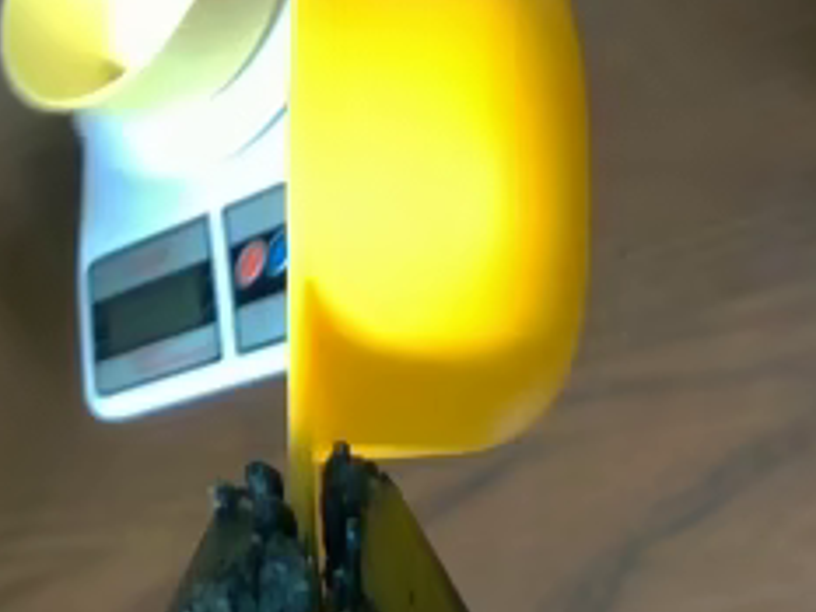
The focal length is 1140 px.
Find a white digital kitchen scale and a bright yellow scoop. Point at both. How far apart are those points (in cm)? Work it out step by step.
White digital kitchen scale: pixel (187, 250), depth: about 42.4 cm
Bright yellow scoop: pixel (436, 50), depth: about 10.4 cm
Offset in the image plane: about 6.3 cm
Depth offset = 42.4 - 10.4 = 32.0 cm
Distance = sqrt(offset in the image plane^2 + depth offset^2) = sqrt(6.3^2 + 32.0^2) = 32.6 cm
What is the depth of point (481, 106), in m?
0.103
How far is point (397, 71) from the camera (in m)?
0.103
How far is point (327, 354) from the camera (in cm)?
10.1
